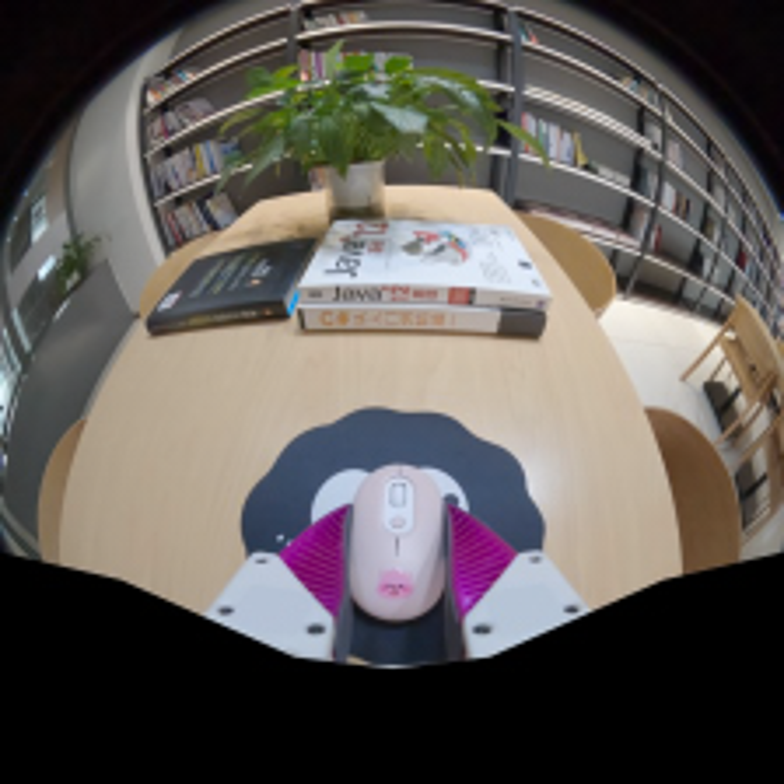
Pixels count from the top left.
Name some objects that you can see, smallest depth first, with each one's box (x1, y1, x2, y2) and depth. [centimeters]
1. black mouse pad: [242, 410, 546, 665]; 20.4 cm
2. white Java book: [298, 220, 553, 312]; 32.3 cm
3. black book: [147, 238, 315, 336]; 34.8 cm
4. wooden chair: [518, 214, 616, 315]; 54.0 cm
5. wooden chair: [140, 231, 220, 318]; 56.2 cm

